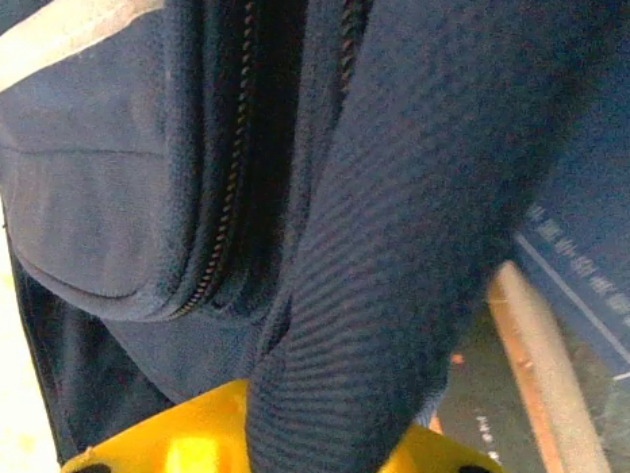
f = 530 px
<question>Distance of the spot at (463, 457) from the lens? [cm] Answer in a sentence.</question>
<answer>The image puts the spot at (463, 457) at a depth of 6.8 cm.</answer>
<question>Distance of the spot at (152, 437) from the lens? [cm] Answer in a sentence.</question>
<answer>The image puts the spot at (152, 437) at a depth of 7.0 cm.</answer>
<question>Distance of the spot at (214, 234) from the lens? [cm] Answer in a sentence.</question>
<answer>The image puts the spot at (214, 234) at a depth of 9.8 cm.</answer>
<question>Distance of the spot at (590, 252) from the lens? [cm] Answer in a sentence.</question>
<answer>The image puts the spot at (590, 252) at a depth of 12.1 cm.</answer>
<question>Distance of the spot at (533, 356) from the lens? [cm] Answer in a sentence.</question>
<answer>The image puts the spot at (533, 356) at a depth of 14.1 cm.</answer>
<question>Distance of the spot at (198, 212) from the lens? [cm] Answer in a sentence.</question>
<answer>The image puts the spot at (198, 212) at a depth of 9.5 cm.</answer>
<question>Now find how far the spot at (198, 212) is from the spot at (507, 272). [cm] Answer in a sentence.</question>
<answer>The spot at (198, 212) lies at a distance from the spot at (507, 272) of about 8.5 cm.</answer>
